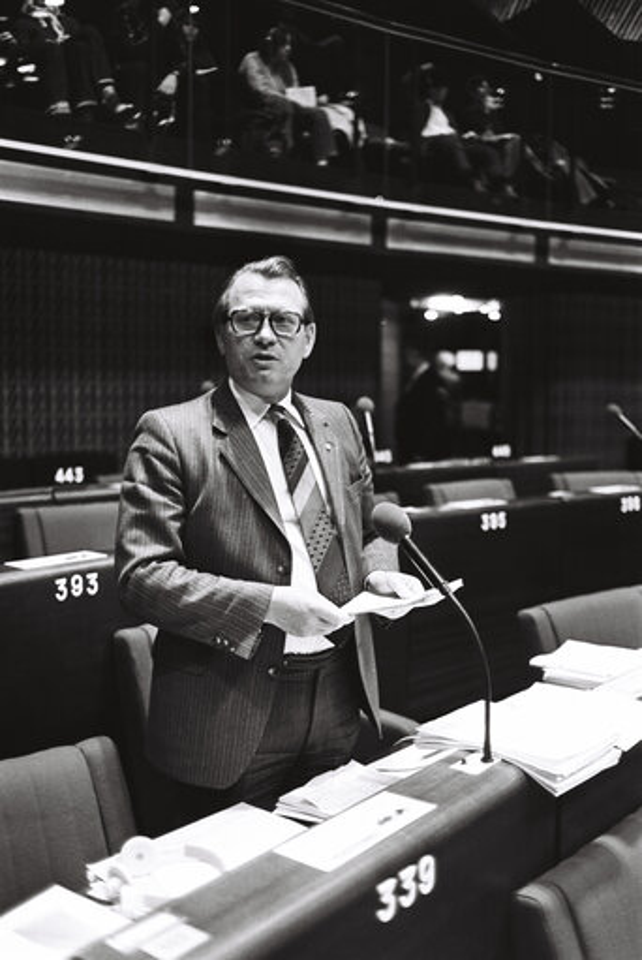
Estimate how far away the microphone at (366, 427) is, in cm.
557.0
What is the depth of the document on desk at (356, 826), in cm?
117.3
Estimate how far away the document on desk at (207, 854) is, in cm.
122.8
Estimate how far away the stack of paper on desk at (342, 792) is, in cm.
146.8
